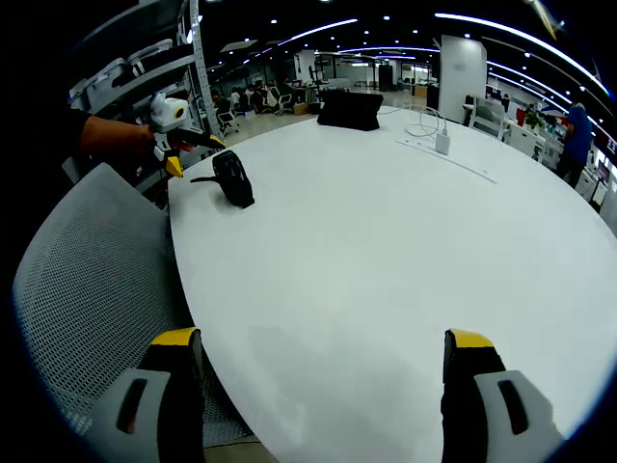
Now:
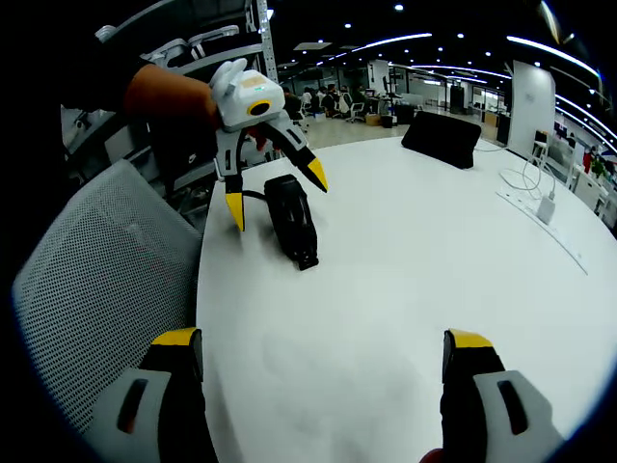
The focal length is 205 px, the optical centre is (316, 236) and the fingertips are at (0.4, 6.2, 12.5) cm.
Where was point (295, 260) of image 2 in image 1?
[240, 205]
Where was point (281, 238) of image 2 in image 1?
[227, 192]
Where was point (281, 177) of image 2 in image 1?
[222, 153]
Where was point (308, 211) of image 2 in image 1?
[242, 169]
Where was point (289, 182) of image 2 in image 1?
[228, 154]
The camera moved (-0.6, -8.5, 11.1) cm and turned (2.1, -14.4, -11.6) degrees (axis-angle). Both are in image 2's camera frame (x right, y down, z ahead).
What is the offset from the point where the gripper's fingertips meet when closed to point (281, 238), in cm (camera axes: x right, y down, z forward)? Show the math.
In image 1: (227, 192)
Lens distortion: too large to triangulate
Estimated depth ≈ 23.6 cm
Right of the camera = (x - centre x) * depth / focal length = (281 - 316) * 23.6 / 205 = -4.0 cm
Down from the camera = (y - centre y) * depth / focal length = (238 - 236) * 23.6 / 205 = 0.2 cm
From the fingertips = (right, down, depth) - fingertips = (-4.0, 0.2, 23.6) - (0.4, 6.2, 12.5) = (-4.4, -6.0, 11.1) cm
Would closing now pinch that exact spot? no
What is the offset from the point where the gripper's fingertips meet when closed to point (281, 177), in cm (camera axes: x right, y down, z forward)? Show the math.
In image 1: (222, 153)
Lens distortion: too large to triangulate
Estimated depth ≈ 23.8 cm
Right of the camera ≈ -4.2 cm
Down from the camera ≈ -7.1 cm
From the fingertips = (right, down, depth) - fingertips = (-4.2, -7.1, 23.8) - (0.4, 6.2, 12.5) = (-4.6, -13.3, 11.3) cm
Would closing now pinch that exact spot? no
